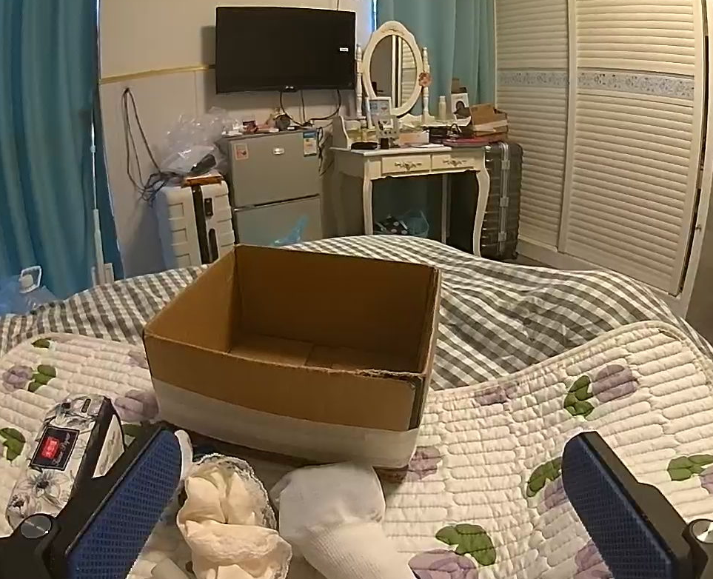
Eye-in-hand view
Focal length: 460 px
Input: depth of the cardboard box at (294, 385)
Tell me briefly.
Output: 31 cm from the camera.
